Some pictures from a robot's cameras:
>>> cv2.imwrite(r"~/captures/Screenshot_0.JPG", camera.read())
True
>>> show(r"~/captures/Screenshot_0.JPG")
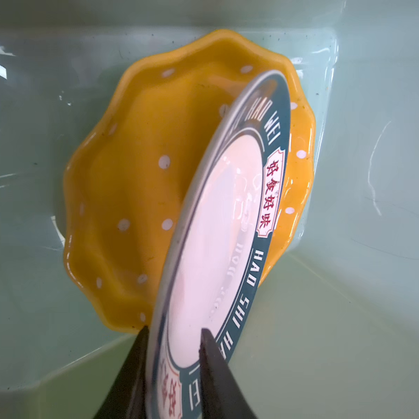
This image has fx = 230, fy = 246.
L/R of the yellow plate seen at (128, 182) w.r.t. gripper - left
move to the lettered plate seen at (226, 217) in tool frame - 3.0 centimetres to the right; 2.4 centimetres up; 5.1 centimetres forward
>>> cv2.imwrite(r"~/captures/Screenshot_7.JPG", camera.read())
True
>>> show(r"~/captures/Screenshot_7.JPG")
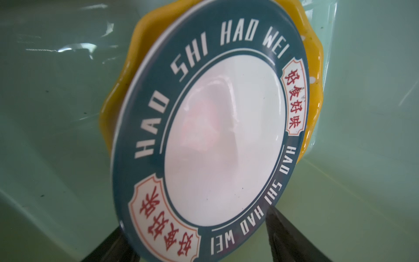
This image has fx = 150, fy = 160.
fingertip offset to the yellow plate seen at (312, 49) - 9.4 centimetres to the right; 8.8 centimetres up; 7.8 centimetres forward
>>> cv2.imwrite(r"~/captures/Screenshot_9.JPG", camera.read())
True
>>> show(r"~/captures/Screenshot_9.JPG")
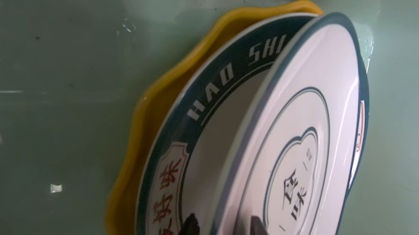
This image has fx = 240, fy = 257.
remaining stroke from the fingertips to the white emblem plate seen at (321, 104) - 6.1 centimetres
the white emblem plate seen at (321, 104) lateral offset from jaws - 6.1 centimetres to the right
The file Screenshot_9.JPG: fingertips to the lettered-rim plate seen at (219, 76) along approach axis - 3.3 centimetres
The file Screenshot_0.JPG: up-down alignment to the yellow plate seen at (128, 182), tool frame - 3.9 centimetres up
